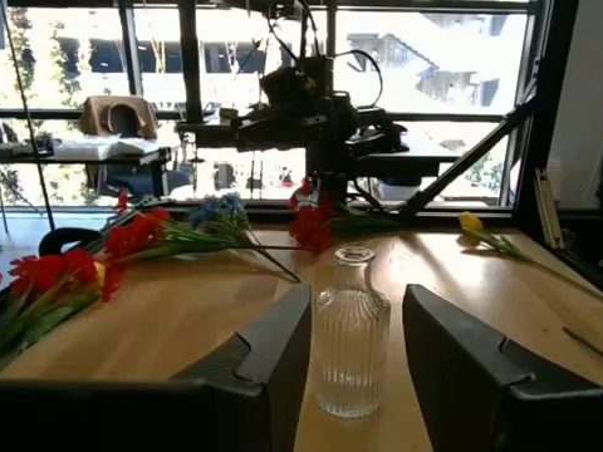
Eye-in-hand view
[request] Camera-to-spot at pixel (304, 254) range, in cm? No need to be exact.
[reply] Roughly 62 cm.
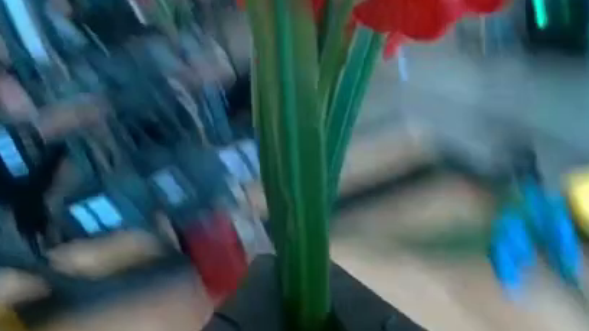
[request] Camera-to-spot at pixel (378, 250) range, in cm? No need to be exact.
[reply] Roughly 59 cm.
